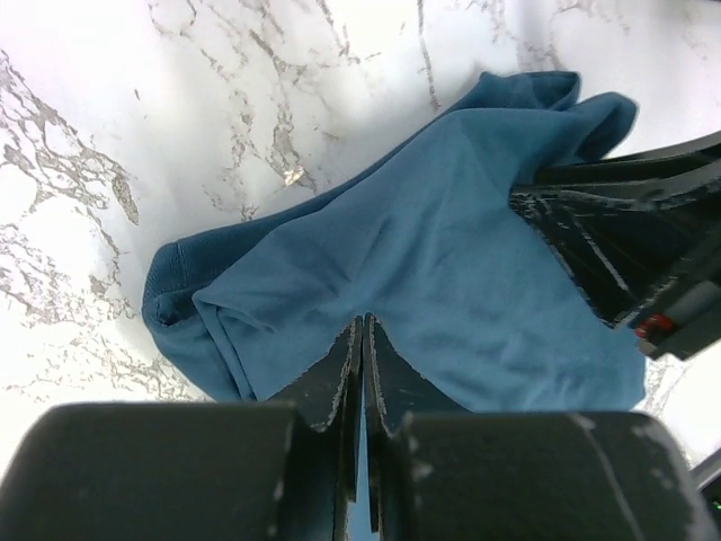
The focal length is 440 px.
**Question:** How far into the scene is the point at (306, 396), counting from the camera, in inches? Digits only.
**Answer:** 3

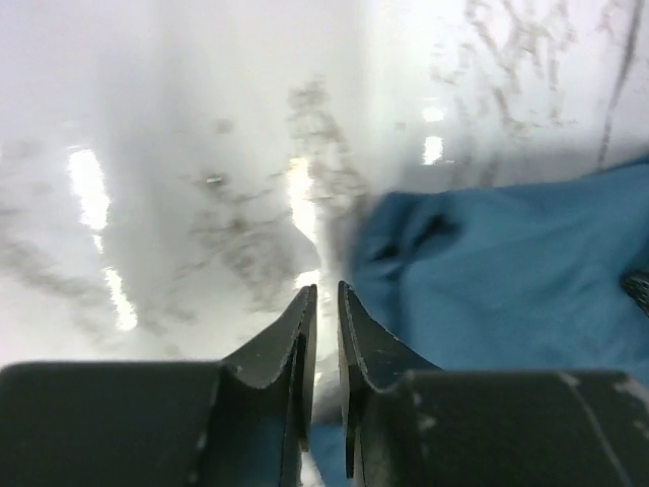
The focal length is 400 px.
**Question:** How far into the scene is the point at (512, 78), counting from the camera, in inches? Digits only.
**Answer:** 6

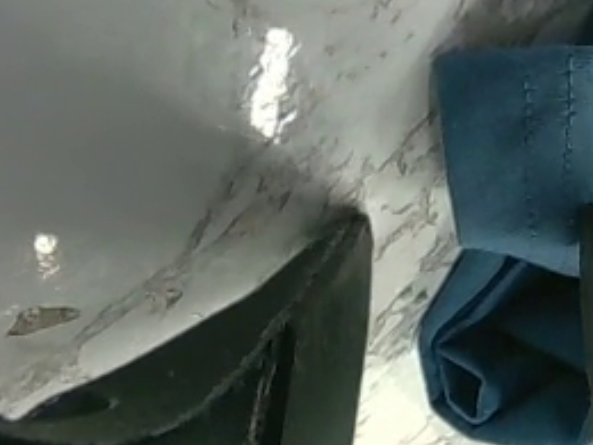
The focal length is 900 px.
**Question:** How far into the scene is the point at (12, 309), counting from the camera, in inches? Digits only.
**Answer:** 5

